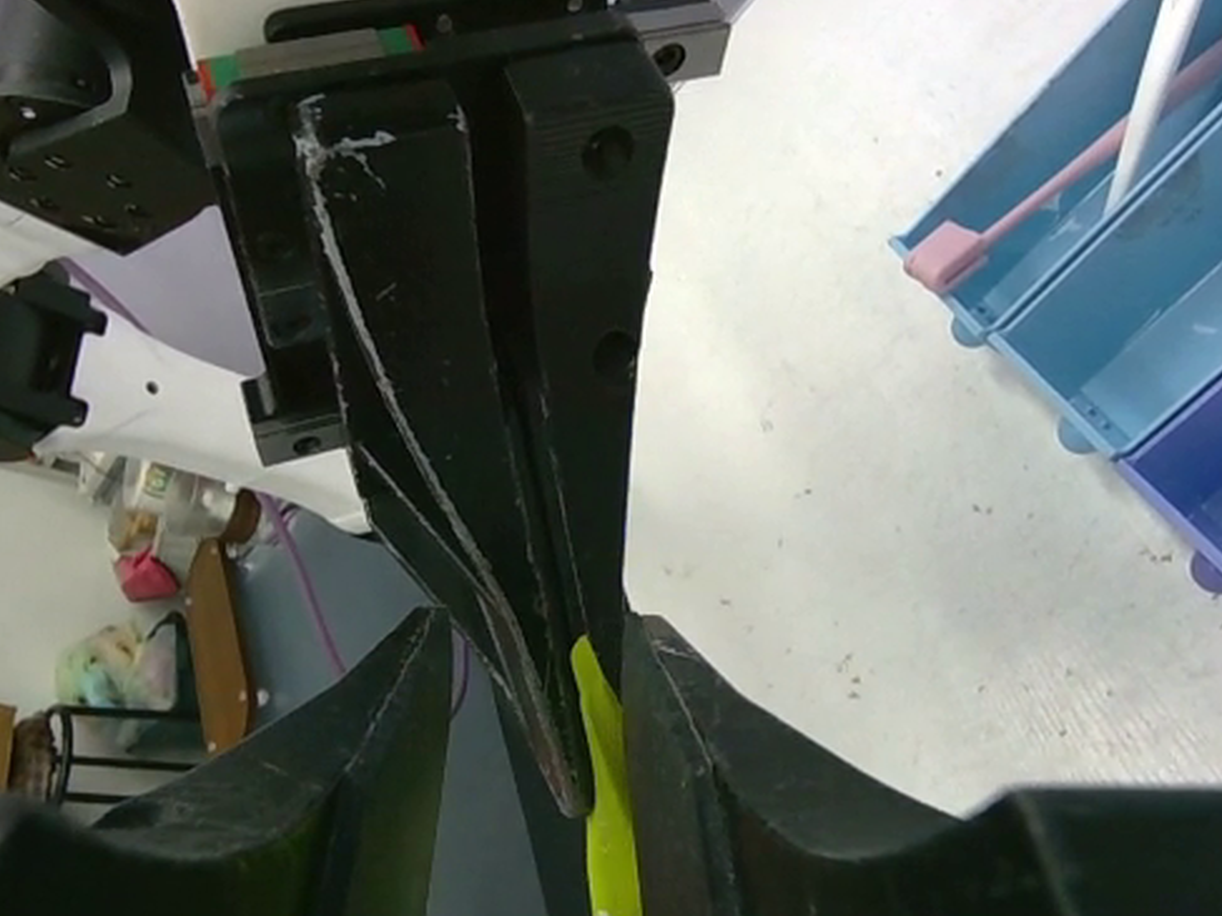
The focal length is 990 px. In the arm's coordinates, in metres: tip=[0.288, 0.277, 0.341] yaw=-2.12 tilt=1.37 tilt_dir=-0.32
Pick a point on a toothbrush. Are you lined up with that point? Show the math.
Toothbrush: pixel (1190, 11)
Spot straight below the gripper: (607, 651)
Gap right in the picture ≈ 0.072 m
Gap up in the picture ≈ 0.280 m
Picture right, in the arm's axes = (cos(yaw), sin(yaw)) = (cos(-2.12), sin(-2.12)) = (-0.522, -0.853)
Picture up, in the arm's axes = (-sin(yaw), cos(yaw)) = (0.853, -0.522)
Move = gap right · picture right + gap up · picture up = 0.072 · (-0.522, -0.853) + 0.280 · (0.853, -0.522) = (0.201, -0.208) m
Goal = tip + move = (0.288, 0.277) + (0.201, -0.208) = (0.489, 0.069) m
Length of the move = √(0.201² + (-0.208)²) = 0.289 m
Lined up (within 0.02 m)? 0.289 ≥ 0.02, so no
